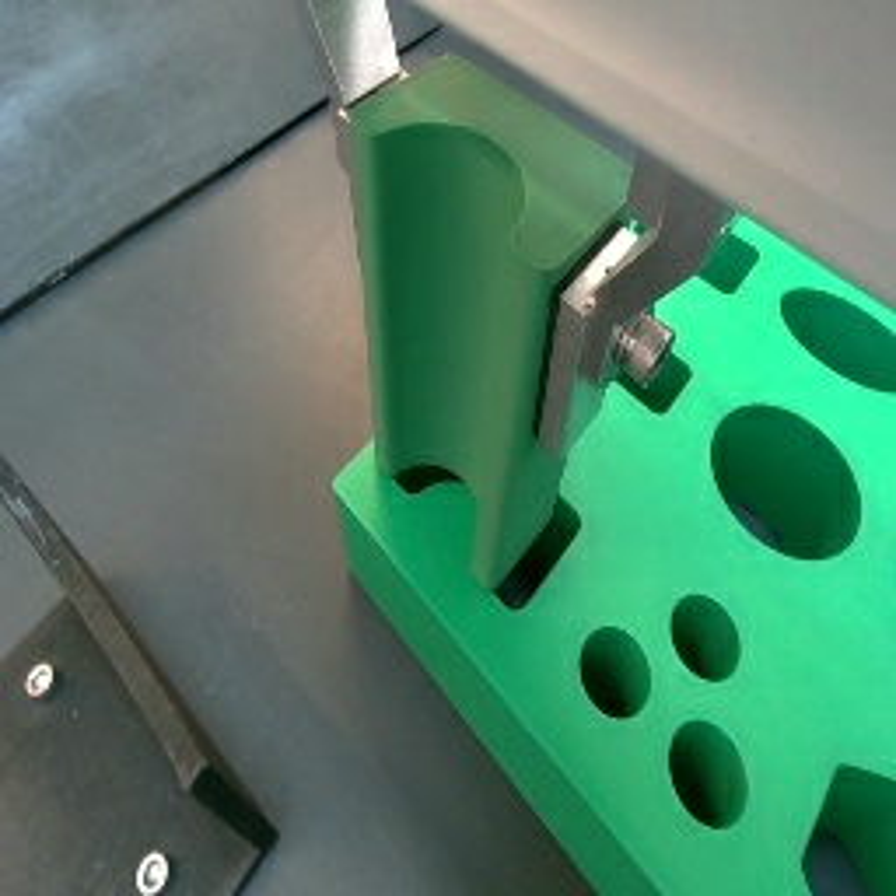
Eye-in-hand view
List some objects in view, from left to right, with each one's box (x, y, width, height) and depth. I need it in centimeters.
- dark gray panel: [0, 0, 326, 315], 33.4 cm
- black metal plate: [0, 602, 273, 294], 18.9 cm
- green board with holes: [336, 220, 560, 676], 16.1 cm

